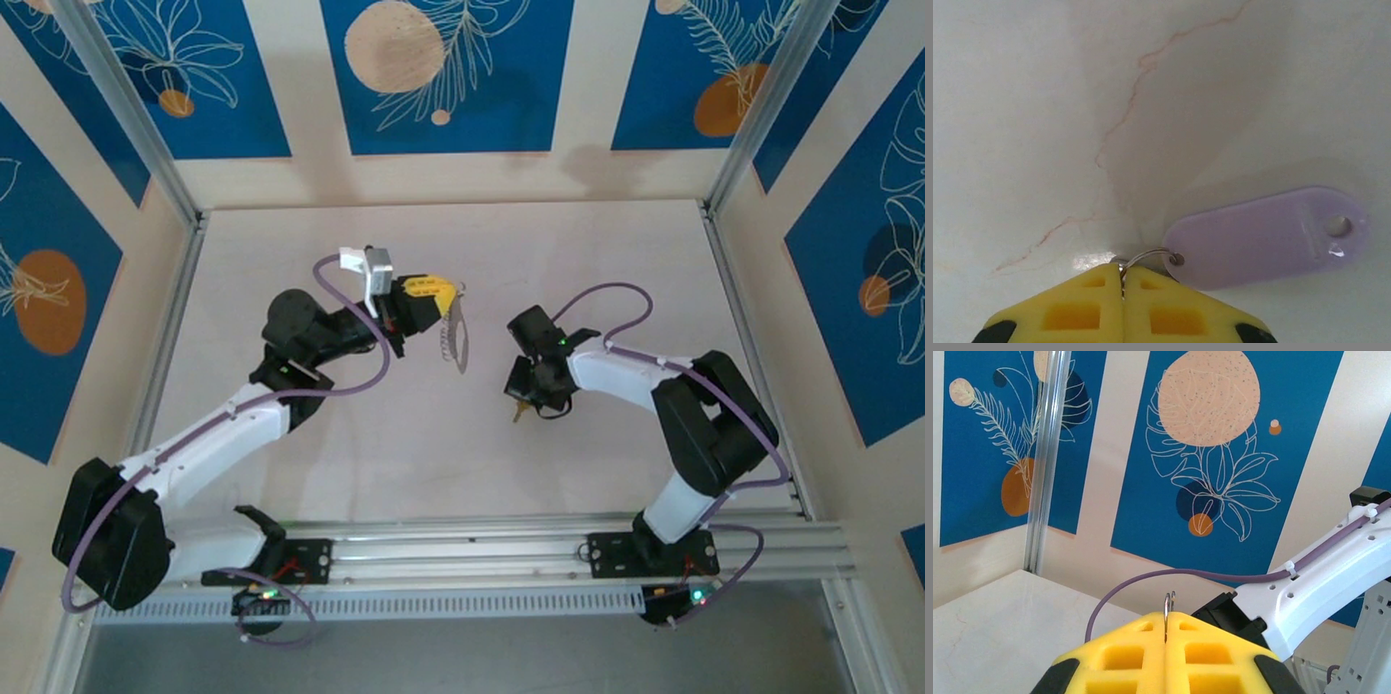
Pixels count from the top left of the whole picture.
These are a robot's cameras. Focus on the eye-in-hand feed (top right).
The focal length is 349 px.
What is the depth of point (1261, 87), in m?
0.077
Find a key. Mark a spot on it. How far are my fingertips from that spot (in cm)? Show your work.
Where the fingertips would meet: pixel (1125, 284), depth ≈ 9.4 cm
Key: pixel (1264, 237), depth ≈ 8.7 cm
Forward = object depth - fingertip depth = 8.7 - 9.4 = -0.7 cm
Right of the fingertips ≈ 3.5 cm
Down from the fingertips ≈ -1.4 cm
Total distance = √(forward² + right² + down²) = √((-0.7)² + 3.5² + (-1.4)²) = 3.8 cm
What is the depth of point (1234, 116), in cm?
8.0
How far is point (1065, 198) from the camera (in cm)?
9.9
